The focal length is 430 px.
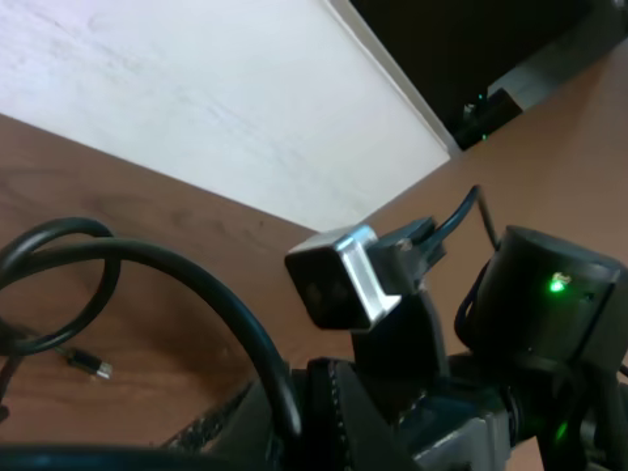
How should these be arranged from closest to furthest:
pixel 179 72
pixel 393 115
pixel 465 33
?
pixel 179 72
pixel 393 115
pixel 465 33

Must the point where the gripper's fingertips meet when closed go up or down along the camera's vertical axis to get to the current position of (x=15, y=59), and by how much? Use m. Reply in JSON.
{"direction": "up", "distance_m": 0.225}

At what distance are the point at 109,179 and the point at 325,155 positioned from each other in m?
0.397

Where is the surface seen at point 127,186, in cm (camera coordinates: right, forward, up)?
(-26.4, 59.8, 6.9)

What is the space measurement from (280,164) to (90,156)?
1.068 feet

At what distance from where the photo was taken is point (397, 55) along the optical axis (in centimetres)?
82.6

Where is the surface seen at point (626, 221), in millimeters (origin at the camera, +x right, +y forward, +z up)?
(589, 800, 26)

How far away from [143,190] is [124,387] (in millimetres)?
301

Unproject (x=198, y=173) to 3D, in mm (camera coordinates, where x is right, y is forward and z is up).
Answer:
(-196, 719, 105)

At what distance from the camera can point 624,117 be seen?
84.5cm

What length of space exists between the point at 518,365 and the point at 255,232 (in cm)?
65.2

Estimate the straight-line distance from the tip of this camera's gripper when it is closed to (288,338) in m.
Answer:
0.626

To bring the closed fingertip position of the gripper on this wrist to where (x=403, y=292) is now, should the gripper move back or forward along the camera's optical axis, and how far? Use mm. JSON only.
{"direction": "forward", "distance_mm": 80}

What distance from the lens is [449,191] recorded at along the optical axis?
0.993 meters

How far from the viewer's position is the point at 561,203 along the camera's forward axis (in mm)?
865

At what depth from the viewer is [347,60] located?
0.653 metres

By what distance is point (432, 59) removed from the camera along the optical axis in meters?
0.888

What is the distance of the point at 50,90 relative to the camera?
0.498 metres

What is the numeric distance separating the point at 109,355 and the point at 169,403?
0.084 m

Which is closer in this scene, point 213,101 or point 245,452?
point 245,452

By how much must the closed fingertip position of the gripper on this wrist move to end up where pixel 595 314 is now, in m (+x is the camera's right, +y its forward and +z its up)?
(0.135, 0.104, -0.003)

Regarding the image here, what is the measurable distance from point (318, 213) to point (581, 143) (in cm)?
57.0

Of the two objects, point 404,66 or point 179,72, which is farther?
point 404,66

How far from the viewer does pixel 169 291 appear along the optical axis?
21.64 inches

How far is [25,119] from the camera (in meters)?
0.513

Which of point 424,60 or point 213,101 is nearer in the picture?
point 213,101

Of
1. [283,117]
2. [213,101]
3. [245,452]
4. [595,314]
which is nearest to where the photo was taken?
[245,452]
